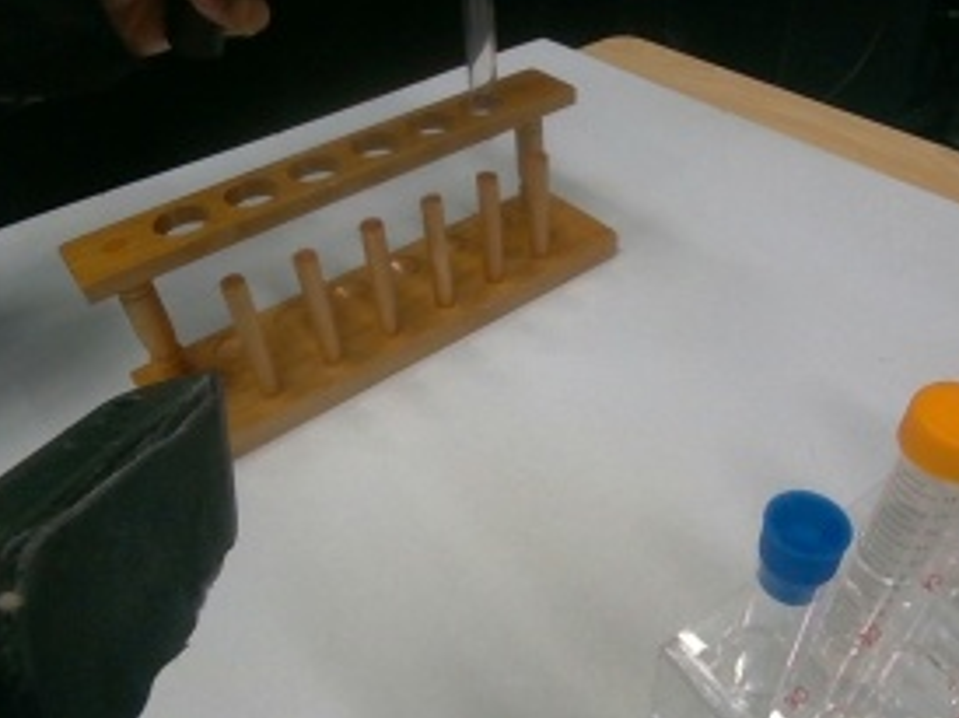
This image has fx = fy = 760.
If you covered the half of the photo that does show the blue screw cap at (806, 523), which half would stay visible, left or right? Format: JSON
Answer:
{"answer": "left"}
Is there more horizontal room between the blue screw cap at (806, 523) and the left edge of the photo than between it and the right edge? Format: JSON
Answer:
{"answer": "yes"}
